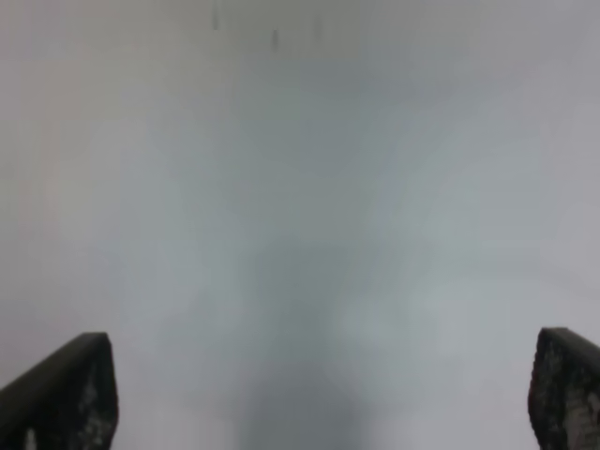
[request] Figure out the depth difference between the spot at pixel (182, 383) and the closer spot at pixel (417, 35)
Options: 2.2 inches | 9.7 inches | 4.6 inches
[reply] 2.2 inches
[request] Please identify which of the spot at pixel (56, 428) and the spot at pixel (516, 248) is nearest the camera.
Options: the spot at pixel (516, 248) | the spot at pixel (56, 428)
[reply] the spot at pixel (56, 428)
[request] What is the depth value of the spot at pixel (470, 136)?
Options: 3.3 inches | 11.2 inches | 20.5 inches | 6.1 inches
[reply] 11.2 inches
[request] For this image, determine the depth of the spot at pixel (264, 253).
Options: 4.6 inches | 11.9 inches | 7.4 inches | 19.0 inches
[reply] 11.9 inches
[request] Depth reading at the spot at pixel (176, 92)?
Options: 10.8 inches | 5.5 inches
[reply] 10.8 inches
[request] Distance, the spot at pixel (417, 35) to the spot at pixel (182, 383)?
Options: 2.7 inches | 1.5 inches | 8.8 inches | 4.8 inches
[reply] 8.8 inches
